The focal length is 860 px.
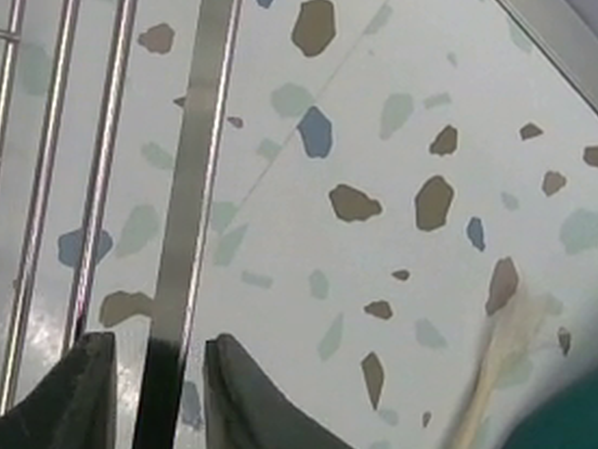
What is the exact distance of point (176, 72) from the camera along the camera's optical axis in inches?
9.72

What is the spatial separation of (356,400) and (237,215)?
7.3cm

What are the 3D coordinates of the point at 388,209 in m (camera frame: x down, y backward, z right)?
(-0.005, -0.284, 0.028)

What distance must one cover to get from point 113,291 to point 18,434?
14.8cm

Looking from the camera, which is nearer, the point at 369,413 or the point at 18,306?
the point at 18,306

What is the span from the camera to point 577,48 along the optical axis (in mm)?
328

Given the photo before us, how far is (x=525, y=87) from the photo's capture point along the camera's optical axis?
1.022 ft

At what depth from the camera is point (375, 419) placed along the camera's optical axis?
284 millimetres

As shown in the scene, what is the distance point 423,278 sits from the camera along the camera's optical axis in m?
0.292

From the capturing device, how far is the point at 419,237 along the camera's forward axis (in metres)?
0.291

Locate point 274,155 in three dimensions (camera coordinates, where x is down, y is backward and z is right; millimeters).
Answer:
(-21, -263, -8)

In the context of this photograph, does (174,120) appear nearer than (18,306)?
No

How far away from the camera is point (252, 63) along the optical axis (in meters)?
0.259

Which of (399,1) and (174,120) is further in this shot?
(399,1)

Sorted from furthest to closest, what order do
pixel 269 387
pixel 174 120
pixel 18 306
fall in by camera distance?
pixel 174 120, pixel 18 306, pixel 269 387

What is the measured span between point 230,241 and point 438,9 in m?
0.106

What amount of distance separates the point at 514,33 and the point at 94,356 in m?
0.228

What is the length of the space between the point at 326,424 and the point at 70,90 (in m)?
0.131

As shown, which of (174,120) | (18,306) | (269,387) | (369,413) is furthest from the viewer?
(369,413)

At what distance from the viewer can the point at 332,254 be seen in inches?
10.81

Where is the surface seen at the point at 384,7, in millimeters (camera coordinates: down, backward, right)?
(-69, -281, 26)

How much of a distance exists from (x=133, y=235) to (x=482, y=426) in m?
0.143

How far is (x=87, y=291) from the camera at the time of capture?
0.232 m
